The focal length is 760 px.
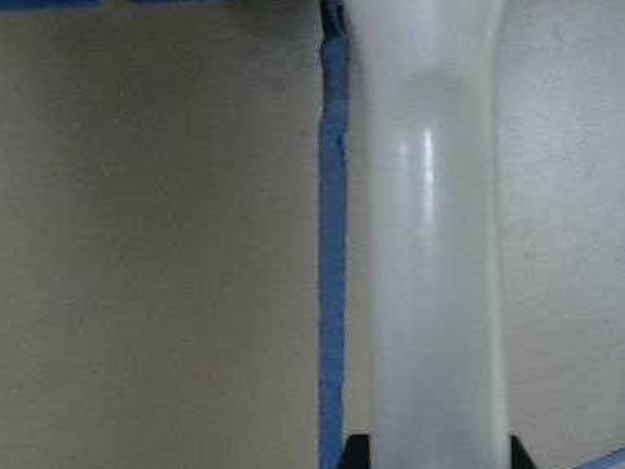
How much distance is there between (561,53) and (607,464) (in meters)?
0.218

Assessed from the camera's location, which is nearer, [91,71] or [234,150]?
[91,71]

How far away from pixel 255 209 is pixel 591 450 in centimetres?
22.3

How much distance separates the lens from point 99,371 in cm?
23.9

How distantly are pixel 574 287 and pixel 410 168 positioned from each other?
197 millimetres

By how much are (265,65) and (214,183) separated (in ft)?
0.124

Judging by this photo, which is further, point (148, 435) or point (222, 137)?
point (148, 435)

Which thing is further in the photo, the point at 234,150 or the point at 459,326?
the point at 234,150

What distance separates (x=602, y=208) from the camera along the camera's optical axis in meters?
0.295

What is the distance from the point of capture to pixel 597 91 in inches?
10.59

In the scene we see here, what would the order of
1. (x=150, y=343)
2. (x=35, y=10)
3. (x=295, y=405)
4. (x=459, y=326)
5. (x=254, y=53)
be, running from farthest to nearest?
(x=295, y=405) > (x=150, y=343) > (x=254, y=53) > (x=35, y=10) > (x=459, y=326)

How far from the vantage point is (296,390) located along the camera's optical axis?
0.272 m

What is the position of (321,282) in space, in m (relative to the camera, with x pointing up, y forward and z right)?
(-0.016, 0.257, 0.003)

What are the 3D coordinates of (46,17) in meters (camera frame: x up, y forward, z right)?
(0.053, 0.192, -0.065)

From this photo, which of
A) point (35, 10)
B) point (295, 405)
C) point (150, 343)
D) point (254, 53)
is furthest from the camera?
point (295, 405)

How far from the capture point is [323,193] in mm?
243

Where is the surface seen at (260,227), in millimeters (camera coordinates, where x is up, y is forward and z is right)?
(2, 239, -16)

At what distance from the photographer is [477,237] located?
0.136 m

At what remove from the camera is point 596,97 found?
0.270 meters

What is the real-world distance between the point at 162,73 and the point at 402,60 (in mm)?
92

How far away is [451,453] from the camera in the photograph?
0.133 meters

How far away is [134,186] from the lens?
218mm

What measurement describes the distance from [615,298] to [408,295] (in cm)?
21.7
